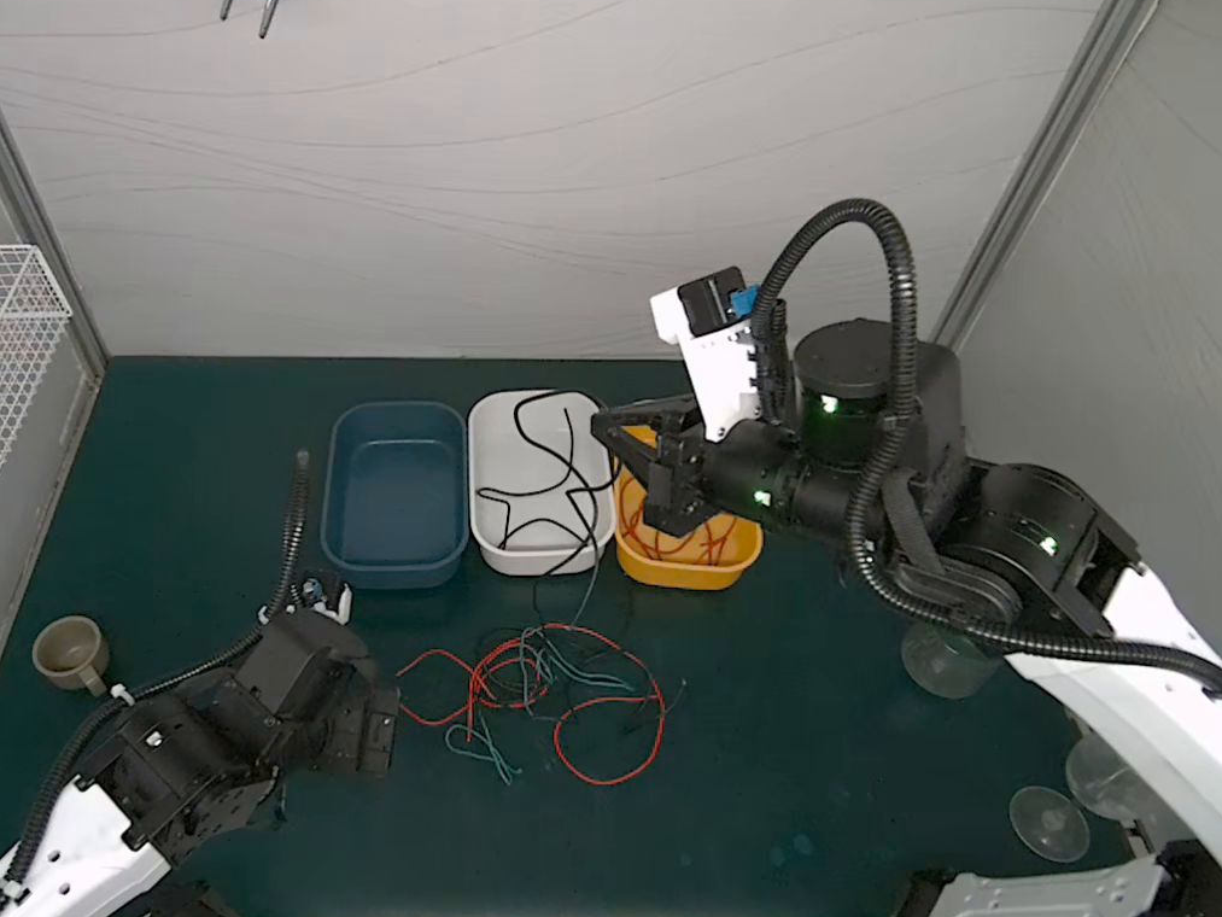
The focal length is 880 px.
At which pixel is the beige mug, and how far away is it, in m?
(69, 652), 0.930 m
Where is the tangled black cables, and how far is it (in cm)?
(467, 792), 86.2 cm
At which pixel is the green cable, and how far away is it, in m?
(531, 780), 0.868 m
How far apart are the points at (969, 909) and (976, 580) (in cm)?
37.0
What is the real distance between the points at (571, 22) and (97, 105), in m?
0.520
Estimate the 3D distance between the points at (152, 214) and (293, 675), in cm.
72.9
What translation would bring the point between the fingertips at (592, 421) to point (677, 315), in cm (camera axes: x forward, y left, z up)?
-9.1, -3.7, 5.9
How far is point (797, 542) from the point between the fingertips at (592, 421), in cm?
16.7
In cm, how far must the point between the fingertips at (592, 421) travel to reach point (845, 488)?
19.9
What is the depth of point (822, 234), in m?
0.412
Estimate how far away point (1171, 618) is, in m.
0.414
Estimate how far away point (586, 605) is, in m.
1.015
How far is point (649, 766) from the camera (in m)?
0.861
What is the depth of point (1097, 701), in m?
0.396
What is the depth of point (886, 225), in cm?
36.2
